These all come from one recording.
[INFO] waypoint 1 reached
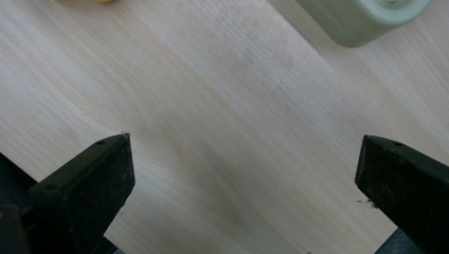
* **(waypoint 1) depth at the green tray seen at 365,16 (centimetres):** 11.3
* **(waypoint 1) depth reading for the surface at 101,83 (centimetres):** 13.2
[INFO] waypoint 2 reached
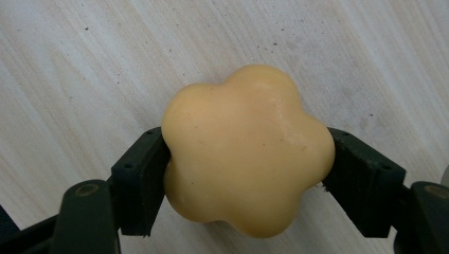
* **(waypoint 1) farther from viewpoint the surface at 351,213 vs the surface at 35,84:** surface at 351,213
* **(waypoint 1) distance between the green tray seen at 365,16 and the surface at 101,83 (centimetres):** 14.5
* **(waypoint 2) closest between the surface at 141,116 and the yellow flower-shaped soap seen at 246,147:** yellow flower-shaped soap seen at 246,147
